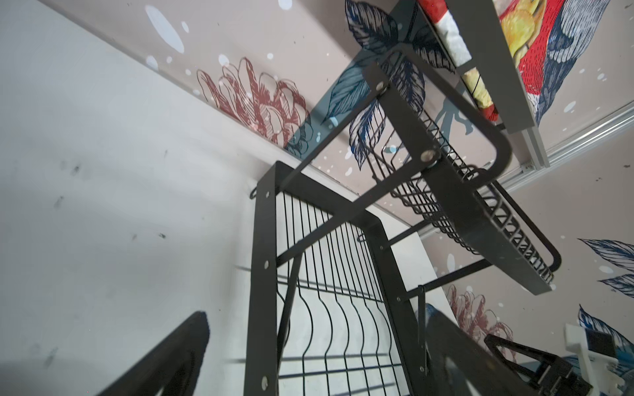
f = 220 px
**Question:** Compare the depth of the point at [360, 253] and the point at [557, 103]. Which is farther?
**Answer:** point at [557, 103]

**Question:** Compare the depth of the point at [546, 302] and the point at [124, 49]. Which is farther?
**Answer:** point at [546, 302]

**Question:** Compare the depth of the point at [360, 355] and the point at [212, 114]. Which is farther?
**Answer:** point at [212, 114]

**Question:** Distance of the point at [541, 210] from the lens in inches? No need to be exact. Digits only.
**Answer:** 26

